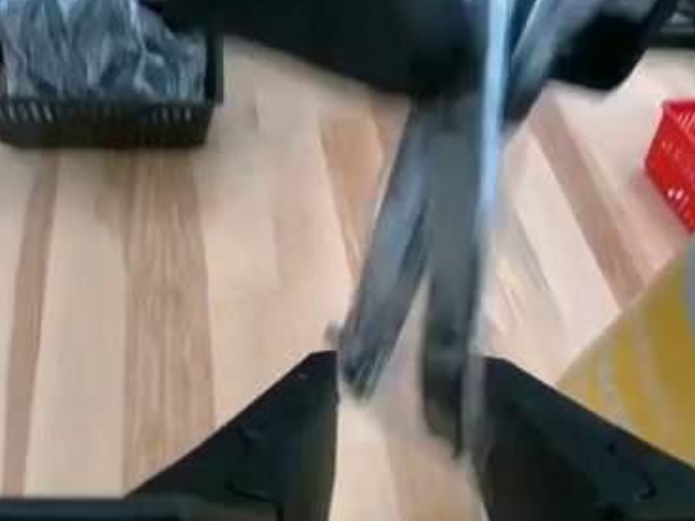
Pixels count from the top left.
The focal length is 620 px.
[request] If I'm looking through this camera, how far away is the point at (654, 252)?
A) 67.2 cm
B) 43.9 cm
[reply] B
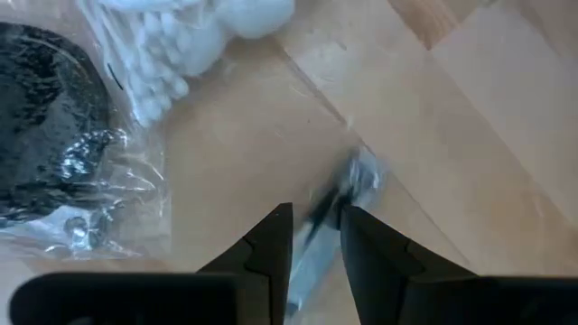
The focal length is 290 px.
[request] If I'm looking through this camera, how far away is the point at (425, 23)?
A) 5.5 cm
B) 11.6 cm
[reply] B
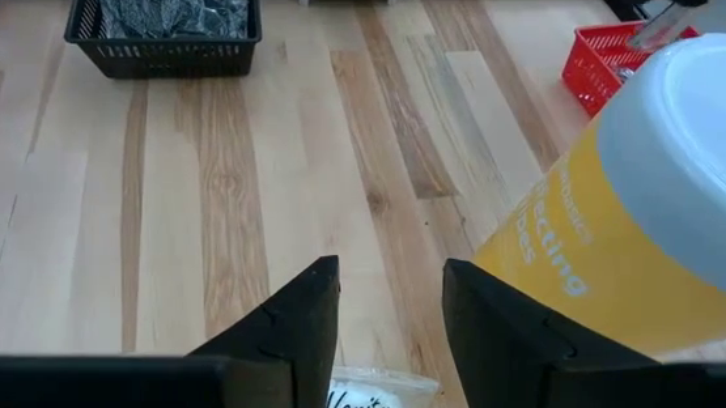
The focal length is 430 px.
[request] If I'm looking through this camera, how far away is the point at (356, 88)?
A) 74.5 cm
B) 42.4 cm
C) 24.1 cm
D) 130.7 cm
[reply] B
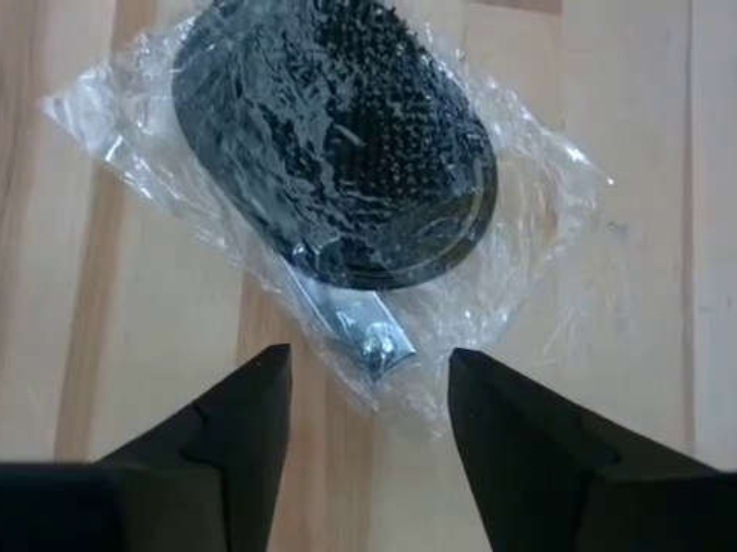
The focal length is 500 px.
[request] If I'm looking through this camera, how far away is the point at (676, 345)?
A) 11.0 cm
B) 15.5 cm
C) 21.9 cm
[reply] B
